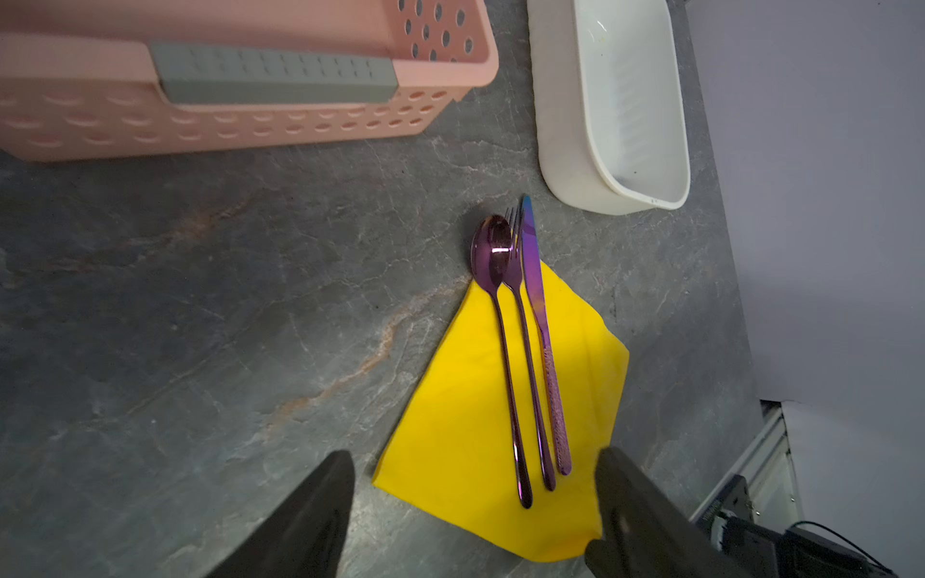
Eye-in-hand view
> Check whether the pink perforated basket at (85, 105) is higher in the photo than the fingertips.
yes
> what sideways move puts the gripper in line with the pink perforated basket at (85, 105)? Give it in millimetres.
left 129
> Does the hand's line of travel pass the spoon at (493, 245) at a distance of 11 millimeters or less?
no
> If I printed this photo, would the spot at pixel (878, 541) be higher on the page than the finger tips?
no
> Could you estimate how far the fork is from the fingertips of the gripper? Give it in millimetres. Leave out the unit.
187
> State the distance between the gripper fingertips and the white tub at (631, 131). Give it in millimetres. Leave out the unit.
399
